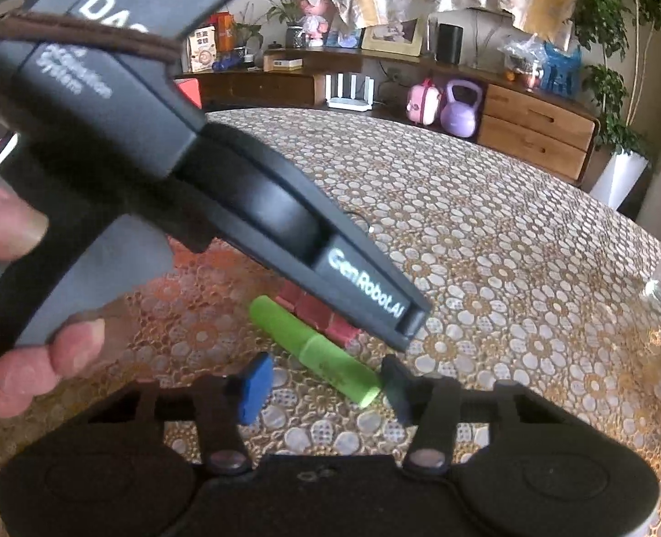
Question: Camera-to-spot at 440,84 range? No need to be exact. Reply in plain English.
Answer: The distance from the camera to the spot at 440,84 is 137cm.

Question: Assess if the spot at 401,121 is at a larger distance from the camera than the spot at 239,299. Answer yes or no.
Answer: yes

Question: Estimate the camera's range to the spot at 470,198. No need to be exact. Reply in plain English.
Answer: The spot at 470,198 appears at a camera distance of 29cm.

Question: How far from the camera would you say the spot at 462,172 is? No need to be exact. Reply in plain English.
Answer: Along the camera's viewing axis, the spot at 462,172 is 33cm out.

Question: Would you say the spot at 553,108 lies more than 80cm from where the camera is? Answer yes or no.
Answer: yes

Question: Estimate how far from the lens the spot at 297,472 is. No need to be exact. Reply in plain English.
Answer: The camera sees the spot at 297,472 at a depth of 5cm.

